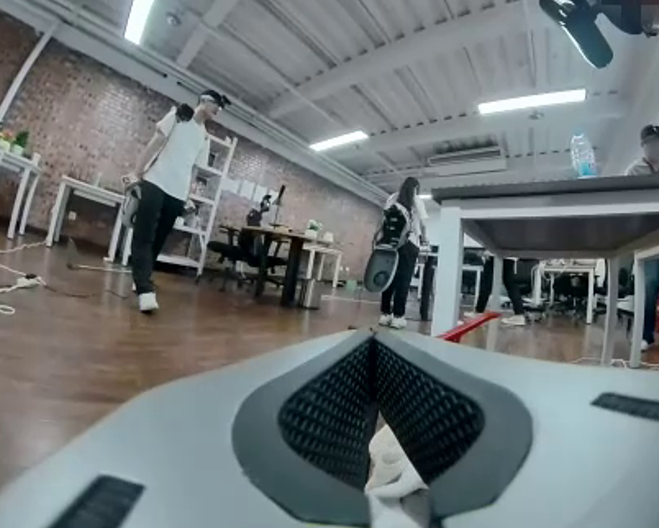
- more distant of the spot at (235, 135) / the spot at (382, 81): The spot at (235, 135)
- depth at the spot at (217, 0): 1.43 meters
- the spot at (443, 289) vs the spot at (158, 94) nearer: The spot at (443, 289)
